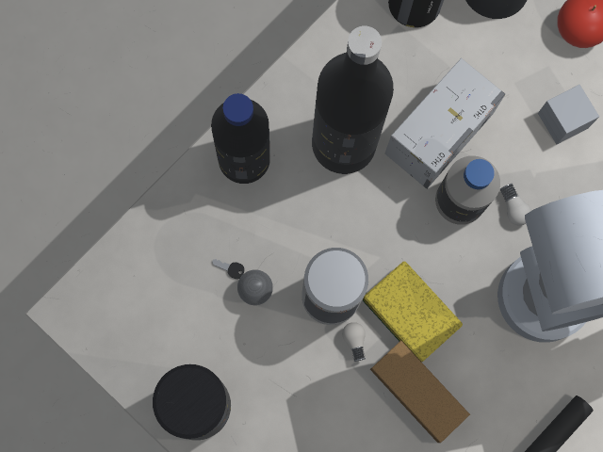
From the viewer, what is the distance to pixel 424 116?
1.134m

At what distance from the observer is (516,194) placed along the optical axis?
117.2 centimetres

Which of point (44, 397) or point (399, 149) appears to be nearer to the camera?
point (399, 149)

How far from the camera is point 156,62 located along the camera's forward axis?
1.885 metres

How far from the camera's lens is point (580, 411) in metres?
1.113

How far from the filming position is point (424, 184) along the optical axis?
1.181 m

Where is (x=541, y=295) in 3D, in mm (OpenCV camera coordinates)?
(243, 70, 1040)

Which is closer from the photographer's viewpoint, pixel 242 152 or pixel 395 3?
pixel 242 152

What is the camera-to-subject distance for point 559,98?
117.1 cm

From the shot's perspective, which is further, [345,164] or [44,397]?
[44,397]

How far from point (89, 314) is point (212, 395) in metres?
0.208

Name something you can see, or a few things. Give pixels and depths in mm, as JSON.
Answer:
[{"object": "key", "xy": [231, 268], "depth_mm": 1161}, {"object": "sponge", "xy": [412, 311], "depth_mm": 1133}]

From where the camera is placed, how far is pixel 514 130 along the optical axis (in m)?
1.208

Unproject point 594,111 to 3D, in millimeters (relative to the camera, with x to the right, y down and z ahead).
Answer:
(334, -131, 1169)

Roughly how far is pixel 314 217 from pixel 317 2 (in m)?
0.845

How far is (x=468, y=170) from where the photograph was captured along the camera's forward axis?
1072 mm

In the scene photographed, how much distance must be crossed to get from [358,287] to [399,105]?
274mm

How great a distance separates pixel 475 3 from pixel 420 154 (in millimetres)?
226
